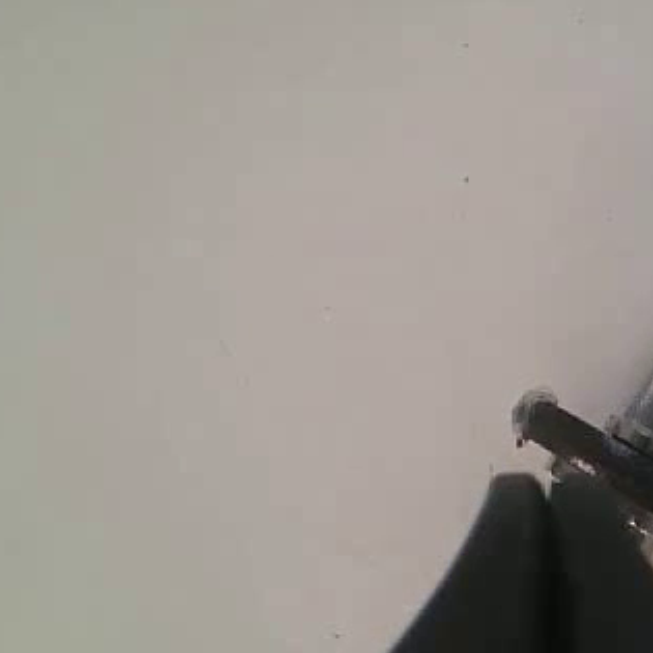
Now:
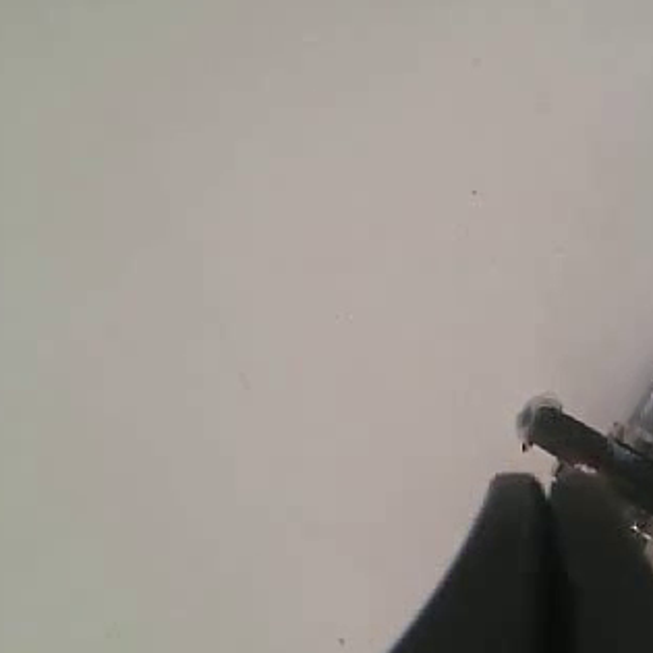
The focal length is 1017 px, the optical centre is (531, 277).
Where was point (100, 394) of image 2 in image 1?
[86, 390]
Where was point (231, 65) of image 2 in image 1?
[216, 53]
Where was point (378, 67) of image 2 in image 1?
[366, 54]
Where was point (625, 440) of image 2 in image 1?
[621, 435]
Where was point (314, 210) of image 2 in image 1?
[302, 201]
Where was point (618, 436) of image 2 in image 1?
[615, 430]
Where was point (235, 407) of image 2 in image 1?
[224, 402]
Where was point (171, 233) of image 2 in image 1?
[156, 225]
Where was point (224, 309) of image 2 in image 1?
[212, 303]
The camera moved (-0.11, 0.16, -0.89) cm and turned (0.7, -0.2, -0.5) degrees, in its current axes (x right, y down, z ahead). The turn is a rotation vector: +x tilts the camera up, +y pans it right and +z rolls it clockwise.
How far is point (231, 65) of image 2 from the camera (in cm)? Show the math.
In image 1: (216, 53)
Lens distortion: small
Corrected for the turn = (216, 53) rotated by (-0.7, 0.2, 0.5) degrees = (223, 64)
Disparity in x = 223 − 231 = -8 px, too small to triangulate
Depth by eye ≈ 54.7 cm
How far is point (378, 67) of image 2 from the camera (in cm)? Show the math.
In image 1: (366, 54)
Lens distortion: small
Corrected for the turn = (366, 54) rotated by (-0.7, 0.2, 0.5) degrees = (372, 66)
Disparity in x = 372 − 378 = -6 px, too small to triangulate
Depth by eye ≈ 52.3 cm
